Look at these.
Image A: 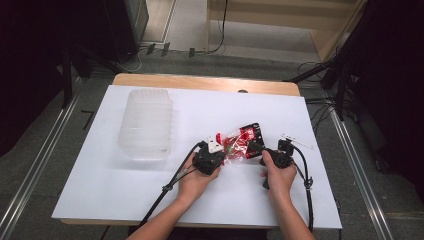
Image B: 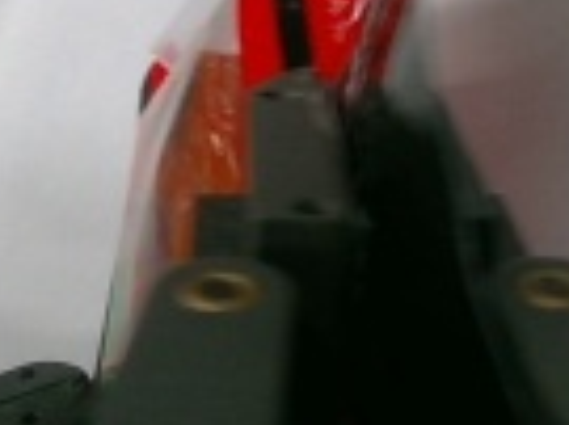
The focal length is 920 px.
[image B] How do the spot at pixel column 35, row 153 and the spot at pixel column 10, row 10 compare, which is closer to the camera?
The spot at pixel column 35, row 153
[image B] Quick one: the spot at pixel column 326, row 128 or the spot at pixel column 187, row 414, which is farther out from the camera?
The spot at pixel column 326, row 128
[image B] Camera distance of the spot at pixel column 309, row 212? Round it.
0.08 m
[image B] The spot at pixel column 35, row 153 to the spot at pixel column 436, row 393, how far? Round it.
0.21 m
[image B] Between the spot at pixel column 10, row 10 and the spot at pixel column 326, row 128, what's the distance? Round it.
0.27 m
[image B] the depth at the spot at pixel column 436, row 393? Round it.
0.08 m
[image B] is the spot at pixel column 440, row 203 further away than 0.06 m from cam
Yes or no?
Yes
